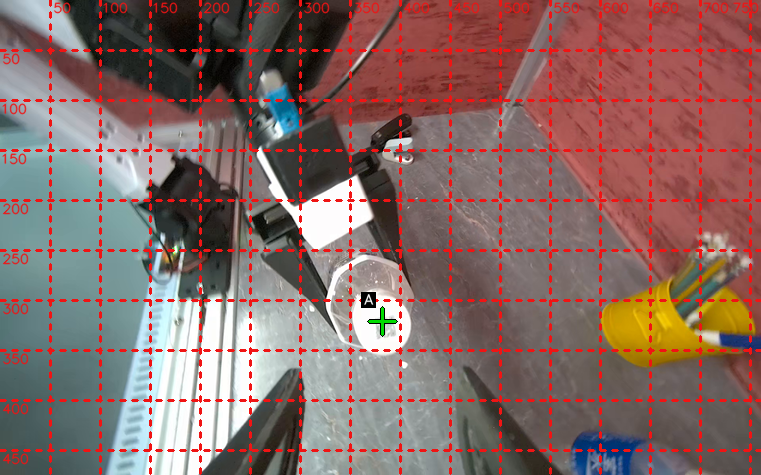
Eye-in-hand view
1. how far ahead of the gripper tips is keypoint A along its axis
4.1 centimetres
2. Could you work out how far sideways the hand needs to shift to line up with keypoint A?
Right 0.2 centimetres
